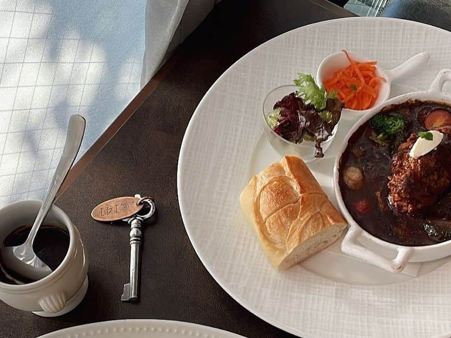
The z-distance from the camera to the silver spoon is 71 cm.
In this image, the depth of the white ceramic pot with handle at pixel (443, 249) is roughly 75 cm.
